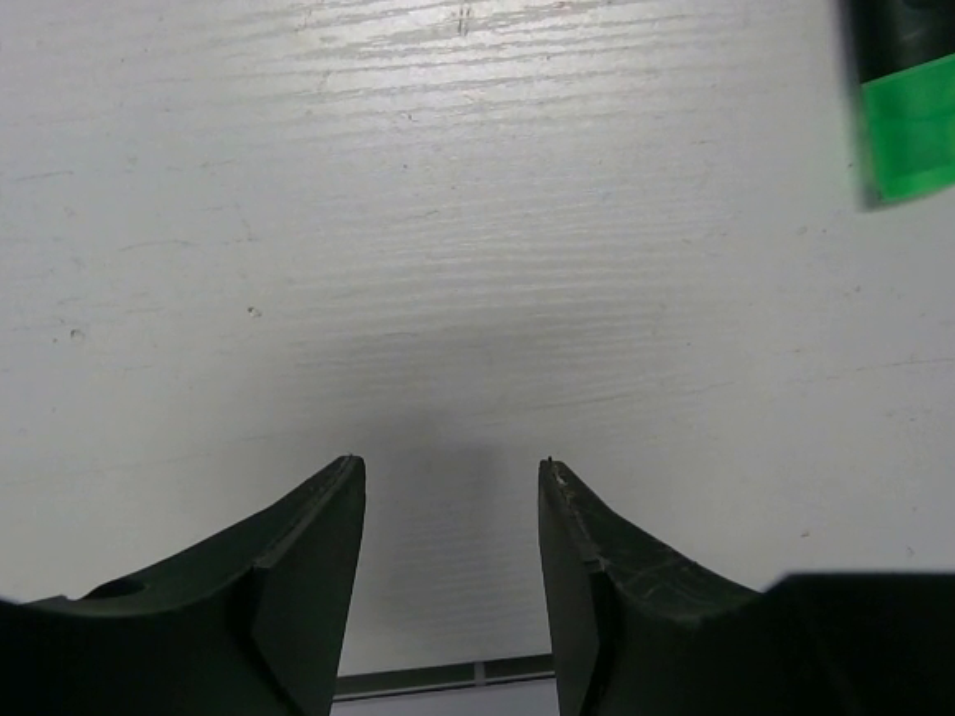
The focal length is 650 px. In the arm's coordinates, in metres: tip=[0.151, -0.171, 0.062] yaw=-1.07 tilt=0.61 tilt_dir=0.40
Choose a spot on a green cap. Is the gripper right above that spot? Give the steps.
Green cap: at (921, 107)
Spot straight below the gripper: (444, 408)
Gap right in the image ≈ 0.123 m
Gap up in the image ≈ 0.084 m
Image right, in the arm's axes = (cos(yaw), sin(yaw)) = (cos(-1.07), sin(-1.07)) = (0.480, -0.877)
Image up, in the arm's axes = (-sin(yaw), cos(yaw)) = (0.877, 0.480)
Move = gap right * image right + gap up * image up = 0.123 * (0.480, -0.877) + 0.084 * (0.877, 0.480) = (0.133, -0.068) m
Target = tip + move = (0.151, -0.171) + (0.133, -0.068) = (0.284, -0.239) m
Distance to move = sqrt(0.133^2 + (-0.068)^2) = 0.149 m
Lined up (within 0.02 m)? 0.149 >= 0.02, so no
